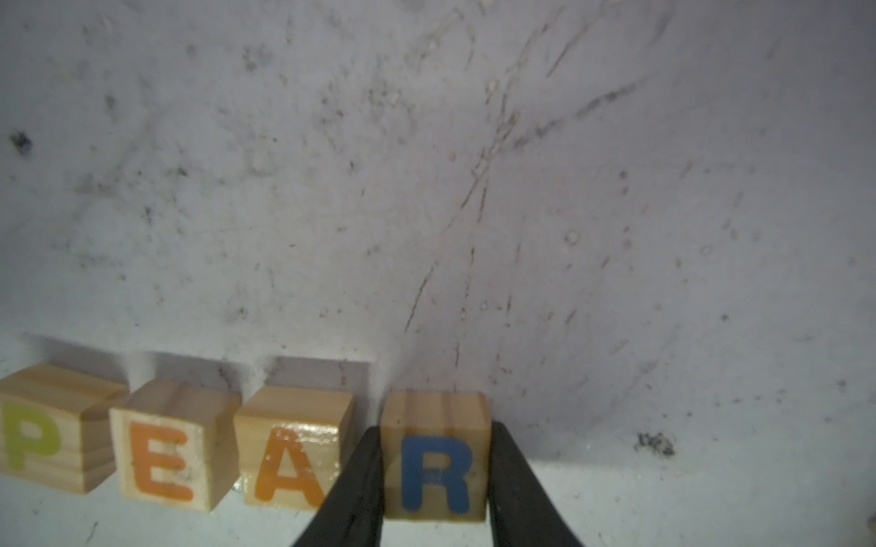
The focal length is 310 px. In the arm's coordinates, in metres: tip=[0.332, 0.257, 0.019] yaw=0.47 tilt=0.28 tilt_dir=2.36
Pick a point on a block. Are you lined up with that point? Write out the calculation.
Block: at (433, 426)
Where the gripper would land: (434, 442)
Error right in the image ≈ 0.001 m
Error up in the image ≈ 0.013 m
Image right, in the arm's axes = (cos(yaw), sin(yaw)) = (cos(0.47), sin(0.47)) = (0.892, 0.453)
Image up, in the arm's axes = (-sin(yaw), cos(yaw)) = (-0.453, 0.892)
Move = error right · image right + error up · image up = 0.001 · (0.892, 0.453) + 0.013 · (-0.453, 0.892) = (-0.005, 0.012) m
New position = tip + move = (0.332, 0.257) + (-0.005, 0.012) = (0.327, 0.269) m
Length of the move = √((-0.005)² + 0.012²) = 0.013 m
Lined up (within 0.02 m)? 0.013 < 0.02, so yes
